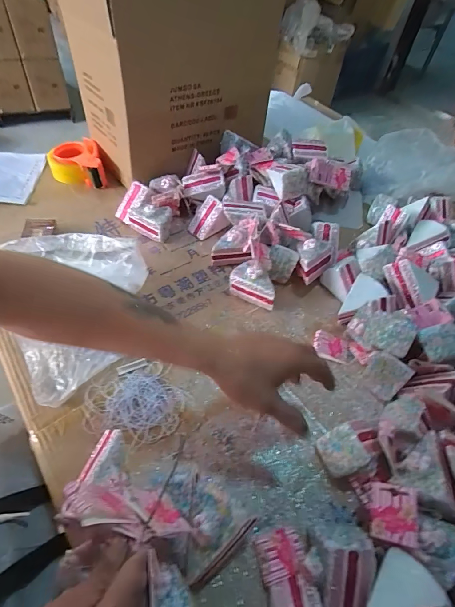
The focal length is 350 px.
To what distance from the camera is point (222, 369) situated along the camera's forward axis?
14.66 inches

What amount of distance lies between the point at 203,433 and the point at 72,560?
0.206 metres

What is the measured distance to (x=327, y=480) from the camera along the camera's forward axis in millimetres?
464

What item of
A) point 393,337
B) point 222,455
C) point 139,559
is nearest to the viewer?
point 139,559

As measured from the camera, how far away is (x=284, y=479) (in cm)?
46.0

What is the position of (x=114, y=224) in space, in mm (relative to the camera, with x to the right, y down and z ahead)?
(-245, -172, 757)

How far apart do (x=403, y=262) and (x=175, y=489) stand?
489mm

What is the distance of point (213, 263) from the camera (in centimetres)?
70.1

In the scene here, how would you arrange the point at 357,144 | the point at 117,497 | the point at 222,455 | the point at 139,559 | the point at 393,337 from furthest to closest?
1. the point at 357,144
2. the point at 393,337
3. the point at 222,455
4. the point at 117,497
5. the point at 139,559

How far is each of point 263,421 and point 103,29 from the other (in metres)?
0.707

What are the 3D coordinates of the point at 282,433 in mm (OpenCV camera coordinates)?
(78, 184, 495)

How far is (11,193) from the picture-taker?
0.777 metres

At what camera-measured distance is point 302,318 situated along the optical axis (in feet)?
2.069

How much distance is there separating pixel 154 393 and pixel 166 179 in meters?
0.475

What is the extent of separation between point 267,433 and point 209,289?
0.942 ft

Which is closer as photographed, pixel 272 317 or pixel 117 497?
pixel 117 497

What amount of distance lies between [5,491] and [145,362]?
24.0 centimetres

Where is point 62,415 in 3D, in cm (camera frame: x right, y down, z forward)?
(-22.8, 15.5, 48.5)

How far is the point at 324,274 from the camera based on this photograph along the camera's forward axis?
0.666 m

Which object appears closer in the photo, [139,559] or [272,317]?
[139,559]

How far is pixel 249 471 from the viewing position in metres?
0.461

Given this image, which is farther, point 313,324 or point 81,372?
point 313,324

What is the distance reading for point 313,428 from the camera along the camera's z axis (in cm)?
49.5
